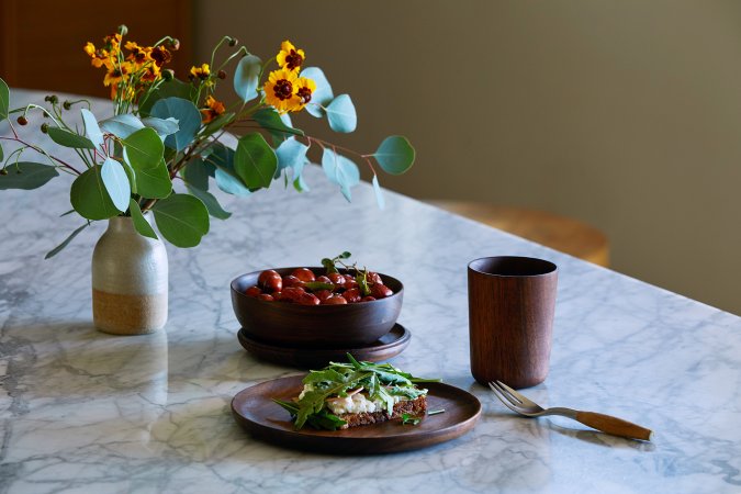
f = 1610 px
1. quick q: the wooden bowl under 200 centimetres from the cam?
yes
2. What distance is the gold fork from the camera at (centimetres)? No need to be exact. Spell it out.
one hundred thirty-nine centimetres
3. depth of the pile of cherry tomatoes
Measure in centimetres. No need to be exact. Spell it out.
one hundred fifty-six centimetres
4. How far is the green herb garnish at (350, 382) from me, looking through this camera (centimetres)? No need to be exact. Spell it out.
one hundred thirty-seven centimetres
5. How far off is the wooden plate at (361, 437) from whoever took this picture (centimetres)? No need to be exact. Spell it out.
one hundred thirty-two centimetres
6. Can you tell how far the wooden tumbler is from the camera (centimetres)? No need to be exact. Spell it out.
one hundred forty-seven centimetres
7. In this image, which is closer: the point at (128, 418) or the point at (445, 304)?
the point at (128, 418)
8. Work out how far the point at (183, 327) is from the camera's viewpoint. Measure in centimetres. No need to be exact. Spell it out.
one hundred sixty-eight centimetres
